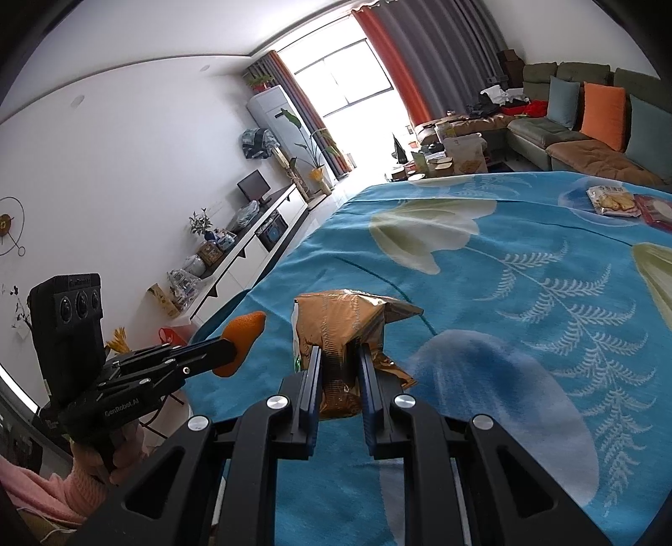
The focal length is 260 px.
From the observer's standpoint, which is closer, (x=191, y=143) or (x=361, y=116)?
(x=191, y=143)

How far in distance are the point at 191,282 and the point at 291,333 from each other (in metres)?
1.79

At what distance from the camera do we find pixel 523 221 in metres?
0.20

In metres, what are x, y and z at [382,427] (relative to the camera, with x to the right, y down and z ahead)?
(0.013, 0.041, 0.069)

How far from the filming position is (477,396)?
12.3 centimetres

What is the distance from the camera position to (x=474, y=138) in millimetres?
796

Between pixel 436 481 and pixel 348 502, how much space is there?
0.316 feet

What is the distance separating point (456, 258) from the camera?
20.7 cm

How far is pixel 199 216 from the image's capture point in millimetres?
1955

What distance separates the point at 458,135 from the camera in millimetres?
1559

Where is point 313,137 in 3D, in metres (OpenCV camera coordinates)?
(-0.344, -2.087, 3.072)

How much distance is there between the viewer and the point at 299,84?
268.0 cm

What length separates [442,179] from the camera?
1.097 feet

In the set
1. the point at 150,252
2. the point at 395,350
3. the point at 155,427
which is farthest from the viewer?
the point at 150,252

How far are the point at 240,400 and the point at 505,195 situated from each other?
0.35 metres

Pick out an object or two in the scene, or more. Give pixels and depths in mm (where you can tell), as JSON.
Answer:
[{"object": "crumpled gold foil wrapper", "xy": [342, 325], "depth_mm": 119}, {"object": "TV cabinet", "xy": [251, 248], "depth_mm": 2072}, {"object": "red packet", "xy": [657, 212]}, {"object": "snack packet", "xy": [611, 200]}, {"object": "peel", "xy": [243, 336], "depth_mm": 180}]

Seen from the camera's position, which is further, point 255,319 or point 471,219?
point 471,219

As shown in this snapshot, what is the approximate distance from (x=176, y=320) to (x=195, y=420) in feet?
6.04
